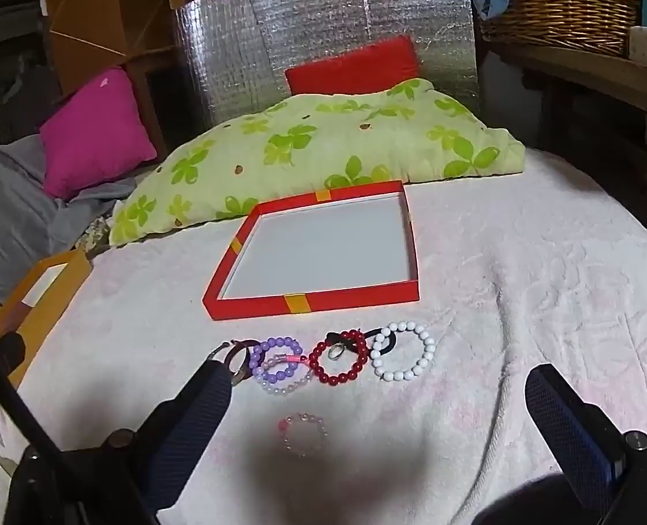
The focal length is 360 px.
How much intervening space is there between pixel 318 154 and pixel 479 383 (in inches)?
19.37

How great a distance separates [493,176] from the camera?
60.4cm

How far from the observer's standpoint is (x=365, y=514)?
224mm

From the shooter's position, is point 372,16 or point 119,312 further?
point 372,16

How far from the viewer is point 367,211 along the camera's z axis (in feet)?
1.858

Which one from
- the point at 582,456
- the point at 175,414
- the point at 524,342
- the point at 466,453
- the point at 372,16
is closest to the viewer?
the point at 582,456

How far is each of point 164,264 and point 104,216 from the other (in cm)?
37.7

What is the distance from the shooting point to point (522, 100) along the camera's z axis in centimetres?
98.1

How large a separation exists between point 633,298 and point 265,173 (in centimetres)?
62.9

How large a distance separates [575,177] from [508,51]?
0.444m

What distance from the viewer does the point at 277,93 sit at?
1128 millimetres

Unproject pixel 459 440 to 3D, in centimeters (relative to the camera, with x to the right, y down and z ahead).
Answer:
(10.8, 14.9, 25.1)

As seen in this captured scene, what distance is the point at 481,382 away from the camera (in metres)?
0.285

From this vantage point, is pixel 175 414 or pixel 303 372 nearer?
pixel 175 414

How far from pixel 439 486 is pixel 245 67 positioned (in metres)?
1.263

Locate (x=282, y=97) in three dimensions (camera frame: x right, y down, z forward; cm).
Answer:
(-15.7, -57.0, 113.9)

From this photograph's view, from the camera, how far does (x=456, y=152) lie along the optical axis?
586mm

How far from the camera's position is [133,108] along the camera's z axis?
0.909m

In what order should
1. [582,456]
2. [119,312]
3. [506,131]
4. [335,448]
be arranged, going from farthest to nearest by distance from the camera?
[506,131] > [119,312] > [335,448] > [582,456]

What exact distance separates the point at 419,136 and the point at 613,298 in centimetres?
43.3

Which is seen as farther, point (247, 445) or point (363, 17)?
point (363, 17)

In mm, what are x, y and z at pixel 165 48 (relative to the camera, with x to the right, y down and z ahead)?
(-602, -755, 1020)

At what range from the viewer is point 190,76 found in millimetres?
1117
